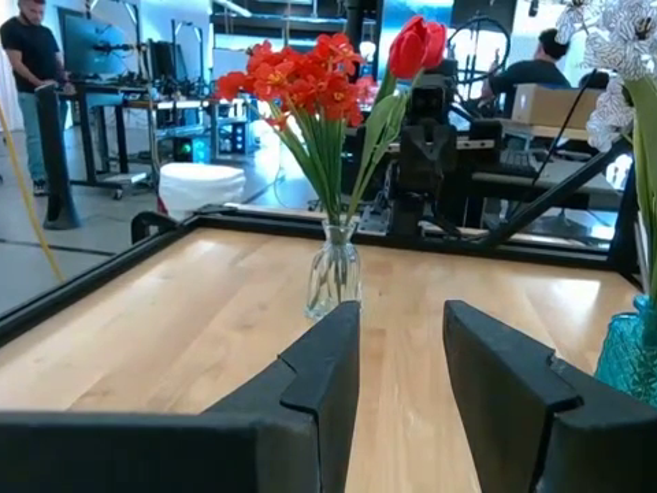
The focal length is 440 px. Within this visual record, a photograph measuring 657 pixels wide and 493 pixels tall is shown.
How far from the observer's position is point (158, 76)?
483.8 cm

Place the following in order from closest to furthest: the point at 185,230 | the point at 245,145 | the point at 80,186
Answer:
the point at 185,230, the point at 80,186, the point at 245,145

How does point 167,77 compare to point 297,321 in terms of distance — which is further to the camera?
point 167,77

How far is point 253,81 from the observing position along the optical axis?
0.431 meters

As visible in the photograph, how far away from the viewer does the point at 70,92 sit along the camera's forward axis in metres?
4.109

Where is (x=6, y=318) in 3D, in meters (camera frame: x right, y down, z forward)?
(-0.314, 0.070, 0.452)

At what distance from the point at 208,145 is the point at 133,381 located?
5.382 meters

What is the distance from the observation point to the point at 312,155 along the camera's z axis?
43.5cm

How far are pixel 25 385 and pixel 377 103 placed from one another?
0.378m

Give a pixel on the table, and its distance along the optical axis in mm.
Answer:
[234,367], 417 mm

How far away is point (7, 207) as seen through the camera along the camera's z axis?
3881 millimetres

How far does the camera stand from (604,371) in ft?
0.941

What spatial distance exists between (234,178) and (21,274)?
1.380m

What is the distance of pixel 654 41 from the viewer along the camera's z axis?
21.2 centimetres

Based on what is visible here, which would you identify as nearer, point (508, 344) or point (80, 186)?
point (508, 344)

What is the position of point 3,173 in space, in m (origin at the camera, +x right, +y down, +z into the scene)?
(-3.330, -0.752, 4.782)

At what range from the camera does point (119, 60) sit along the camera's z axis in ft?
14.769

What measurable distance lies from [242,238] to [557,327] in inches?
19.79
